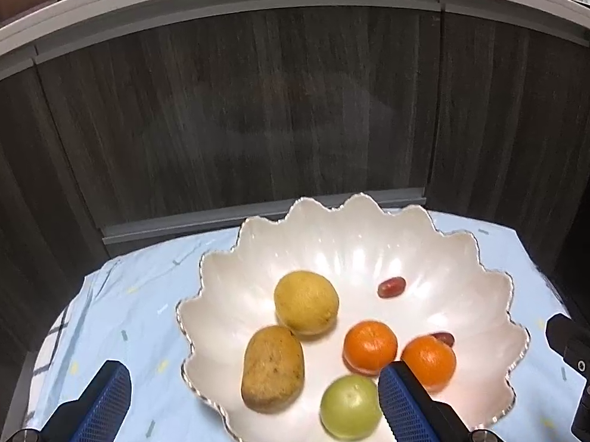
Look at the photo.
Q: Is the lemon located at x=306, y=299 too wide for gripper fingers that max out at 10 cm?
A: nope
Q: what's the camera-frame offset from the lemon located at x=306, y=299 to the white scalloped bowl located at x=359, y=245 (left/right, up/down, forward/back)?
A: right: 6.6 cm / up: 4.8 cm / forward: 7.0 cm
